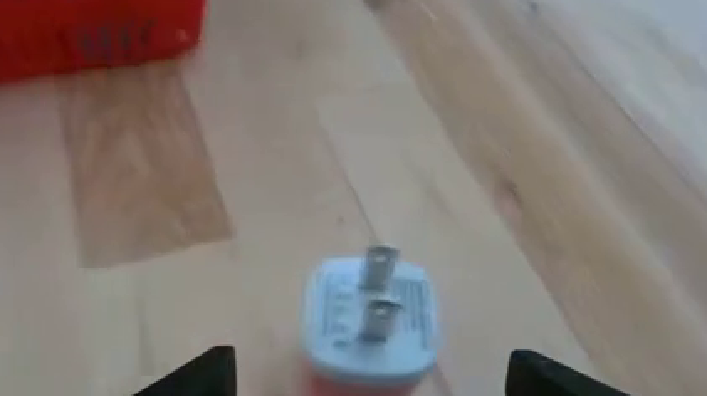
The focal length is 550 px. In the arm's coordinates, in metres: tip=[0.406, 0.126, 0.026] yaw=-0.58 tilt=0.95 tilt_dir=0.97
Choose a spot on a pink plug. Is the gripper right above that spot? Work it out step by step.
Pink plug: pixel (366, 338)
Going straight down, the gripper lands at: (373, 384)
Offset right in the image ≈ -0.001 m
Offset up in the image ≈ 0.009 m
Image right, in the arm's axes = (cos(yaw), sin(yaw)) = (cos(-0.58), sin(-0.58)) = (0.836, -0.548)
Image up, in the arm's axes = (-sin(yaw), cos(yaw)) = (0.548, 0.836)
Move = offset right × image right + offset up × image up = -0.001 × (0.836, -0.548) + 0.009 × (0.548, 0.836) = (0.004, 0.008) m
New position = tip + move = (0.406, 0.126) + (0.004, 0.008) = (0.410, 0.134) m
Length of the move = √(0.004² + 0.008²) = 0.009 m
Lined up (within 0.02 m)? 0.009 < 0.02, so yes
